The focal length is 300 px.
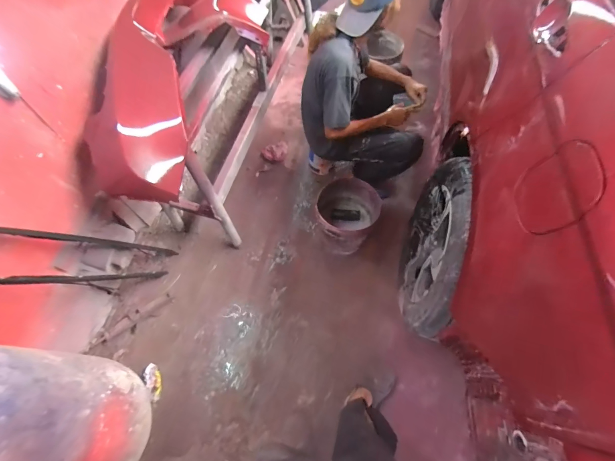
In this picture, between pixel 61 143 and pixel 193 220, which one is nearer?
pixel 61 143

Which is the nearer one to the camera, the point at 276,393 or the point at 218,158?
the point at 276,393

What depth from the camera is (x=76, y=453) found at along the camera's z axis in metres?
0.709

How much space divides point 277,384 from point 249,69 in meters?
2.043

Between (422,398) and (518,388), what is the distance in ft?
2.727

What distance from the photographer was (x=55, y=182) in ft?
3.348

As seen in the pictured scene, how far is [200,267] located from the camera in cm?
148.0

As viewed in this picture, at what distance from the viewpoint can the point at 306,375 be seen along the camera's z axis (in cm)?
127.6

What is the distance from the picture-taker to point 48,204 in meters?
1.032

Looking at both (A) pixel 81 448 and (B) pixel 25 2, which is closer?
(A) pixel 81 448

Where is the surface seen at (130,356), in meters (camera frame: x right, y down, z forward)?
(-0.792, 0.563, 1.325)

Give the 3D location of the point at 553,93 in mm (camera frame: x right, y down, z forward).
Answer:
(536, -298, 646)

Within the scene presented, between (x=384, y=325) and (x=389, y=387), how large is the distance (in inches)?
10.42

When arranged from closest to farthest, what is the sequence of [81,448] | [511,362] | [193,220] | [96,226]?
[511,362]
[81,448]
[96,226]
[193,220]

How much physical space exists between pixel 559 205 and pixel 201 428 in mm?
1419

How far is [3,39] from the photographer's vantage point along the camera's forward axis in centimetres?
80.7

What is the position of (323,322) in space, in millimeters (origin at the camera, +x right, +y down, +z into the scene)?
(76, 431, 1384)

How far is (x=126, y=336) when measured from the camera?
1.321 metres

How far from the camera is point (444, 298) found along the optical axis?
2.932ft

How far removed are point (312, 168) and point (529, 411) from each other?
50.17 inches

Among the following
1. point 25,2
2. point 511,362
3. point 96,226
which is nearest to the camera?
point 511,362

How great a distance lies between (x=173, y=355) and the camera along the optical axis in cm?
133.1

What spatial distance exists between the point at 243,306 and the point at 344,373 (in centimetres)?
55.5
